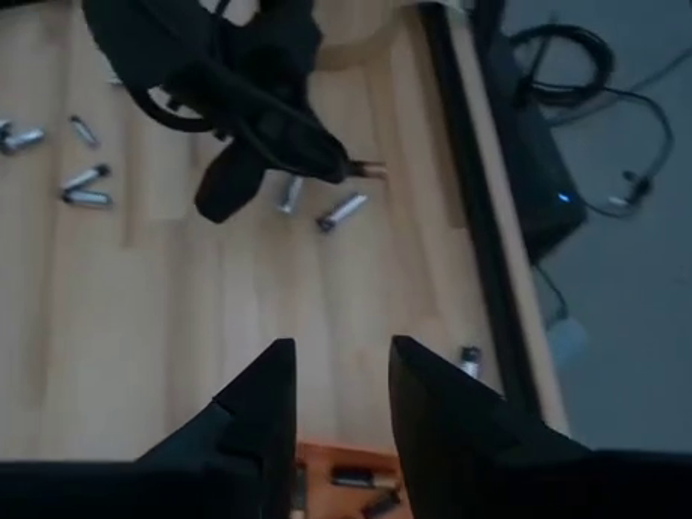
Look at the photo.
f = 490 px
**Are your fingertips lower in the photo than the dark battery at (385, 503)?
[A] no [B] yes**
A

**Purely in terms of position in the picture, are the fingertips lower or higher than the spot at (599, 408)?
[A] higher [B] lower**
A

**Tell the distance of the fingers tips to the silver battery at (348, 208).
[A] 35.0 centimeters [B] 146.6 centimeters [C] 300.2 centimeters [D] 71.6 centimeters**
A

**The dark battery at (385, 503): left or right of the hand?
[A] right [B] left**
A

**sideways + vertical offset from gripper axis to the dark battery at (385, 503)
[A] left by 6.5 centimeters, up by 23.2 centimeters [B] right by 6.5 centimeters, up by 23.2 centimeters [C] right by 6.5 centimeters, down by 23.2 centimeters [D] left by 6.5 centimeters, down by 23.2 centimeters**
C

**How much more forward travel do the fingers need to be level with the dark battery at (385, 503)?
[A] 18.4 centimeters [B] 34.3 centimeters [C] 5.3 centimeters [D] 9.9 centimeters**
A

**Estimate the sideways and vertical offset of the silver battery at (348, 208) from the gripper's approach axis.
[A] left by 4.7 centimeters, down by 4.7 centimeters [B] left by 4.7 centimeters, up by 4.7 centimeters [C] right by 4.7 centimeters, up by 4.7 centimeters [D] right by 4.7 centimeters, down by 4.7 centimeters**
D

